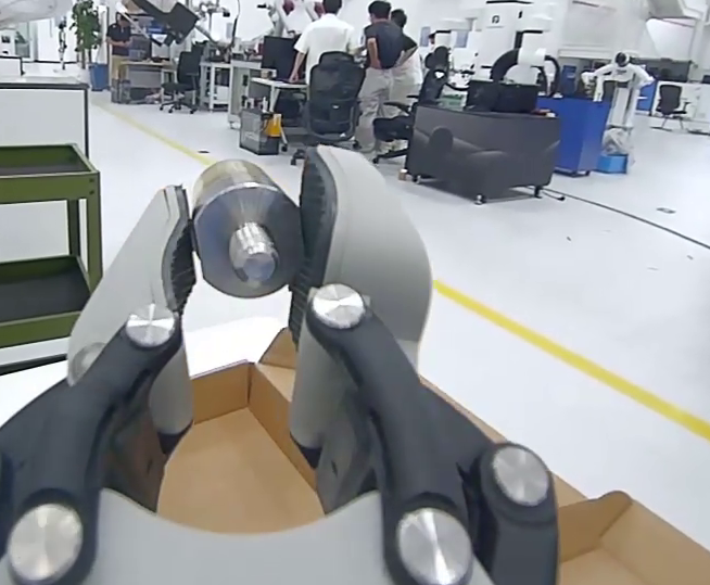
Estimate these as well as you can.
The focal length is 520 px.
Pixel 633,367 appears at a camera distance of 191 cm.
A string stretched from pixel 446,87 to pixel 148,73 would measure 377 cm.
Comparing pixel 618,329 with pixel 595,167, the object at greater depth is pixel 595,167.
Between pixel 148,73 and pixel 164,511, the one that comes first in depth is pixel 164,511.
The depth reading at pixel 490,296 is 227 cm.
